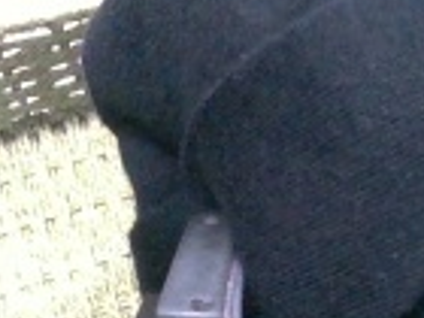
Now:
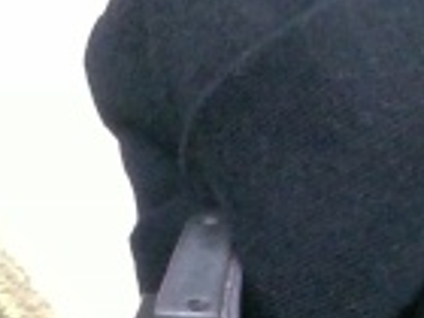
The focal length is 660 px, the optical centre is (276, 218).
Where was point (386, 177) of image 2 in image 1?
moved
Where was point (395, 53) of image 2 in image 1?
moved
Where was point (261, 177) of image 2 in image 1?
moved
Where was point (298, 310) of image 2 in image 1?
moved
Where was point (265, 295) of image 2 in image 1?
moved
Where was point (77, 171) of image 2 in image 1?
out of view
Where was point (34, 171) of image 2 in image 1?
hidden
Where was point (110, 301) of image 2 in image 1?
out of view
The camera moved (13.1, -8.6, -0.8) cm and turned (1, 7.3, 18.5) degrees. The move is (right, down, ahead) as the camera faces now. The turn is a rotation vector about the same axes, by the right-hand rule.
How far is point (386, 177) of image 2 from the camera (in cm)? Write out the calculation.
Match in image 1: it moved, so can't triangulate
Depth ~ 7.8 cm
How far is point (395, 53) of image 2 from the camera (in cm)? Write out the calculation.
Match in image 1: it moved, so can't triangulate
Depth ~ 7.7 cm
